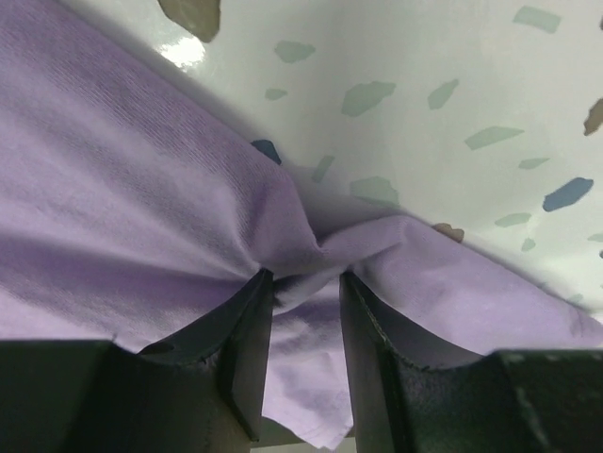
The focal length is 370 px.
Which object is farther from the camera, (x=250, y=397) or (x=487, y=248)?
(x=487, y=248)

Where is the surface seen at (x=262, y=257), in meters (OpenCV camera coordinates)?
(-0.017, 0.009, 0.132)

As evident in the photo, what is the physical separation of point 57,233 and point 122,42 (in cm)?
7.7

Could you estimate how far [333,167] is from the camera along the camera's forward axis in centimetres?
11.0

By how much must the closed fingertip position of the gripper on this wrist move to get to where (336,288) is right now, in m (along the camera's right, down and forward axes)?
(0.013, 0.005, 0.007)

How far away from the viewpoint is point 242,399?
0.272 ft

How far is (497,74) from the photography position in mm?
88

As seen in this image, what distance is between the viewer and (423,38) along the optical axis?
8.2cm

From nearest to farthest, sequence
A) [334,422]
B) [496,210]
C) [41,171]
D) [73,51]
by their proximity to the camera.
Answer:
[73,51] < [41,171] < [496,210] < [334,422]

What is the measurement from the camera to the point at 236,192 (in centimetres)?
11.1

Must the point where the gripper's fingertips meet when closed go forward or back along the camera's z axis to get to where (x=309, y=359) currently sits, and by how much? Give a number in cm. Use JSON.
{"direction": "forward", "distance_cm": 4.6}

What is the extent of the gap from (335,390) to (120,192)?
0.177 meters

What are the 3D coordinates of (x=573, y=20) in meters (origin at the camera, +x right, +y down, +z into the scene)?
(0.057, -0.046, 0.079)

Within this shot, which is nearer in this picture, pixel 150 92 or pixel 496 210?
pixel 150 92

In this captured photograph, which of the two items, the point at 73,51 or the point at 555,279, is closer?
the point at 73,51

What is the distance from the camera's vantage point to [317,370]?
0.209 meters

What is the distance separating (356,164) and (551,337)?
0.148m

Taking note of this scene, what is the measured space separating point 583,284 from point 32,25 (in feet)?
0.700

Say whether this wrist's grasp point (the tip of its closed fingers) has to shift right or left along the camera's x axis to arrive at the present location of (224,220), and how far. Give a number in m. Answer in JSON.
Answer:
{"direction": "left", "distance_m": 0.026}

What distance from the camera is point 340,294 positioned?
14.3 centimetres

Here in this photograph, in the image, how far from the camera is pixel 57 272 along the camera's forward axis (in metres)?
0.139

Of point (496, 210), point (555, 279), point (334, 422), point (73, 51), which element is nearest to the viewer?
point (73, 51)

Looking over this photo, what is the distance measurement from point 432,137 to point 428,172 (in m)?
0.013

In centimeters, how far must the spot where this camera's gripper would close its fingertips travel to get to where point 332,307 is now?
2.7

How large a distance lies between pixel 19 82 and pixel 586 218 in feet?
0.572

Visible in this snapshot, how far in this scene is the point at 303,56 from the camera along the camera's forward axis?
0.084 meters

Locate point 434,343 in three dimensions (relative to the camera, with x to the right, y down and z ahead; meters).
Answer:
(0.025, 0.022, 0.075)
